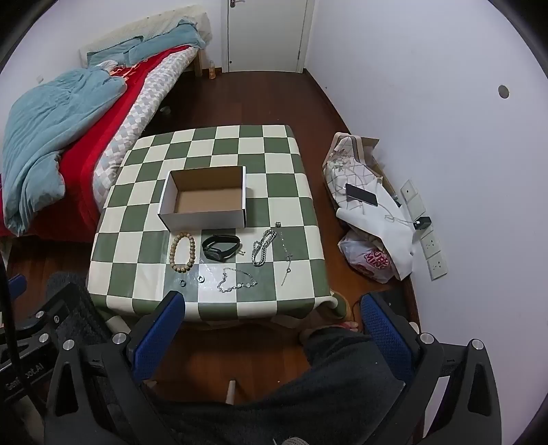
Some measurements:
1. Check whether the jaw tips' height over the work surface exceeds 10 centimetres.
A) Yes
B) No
A)
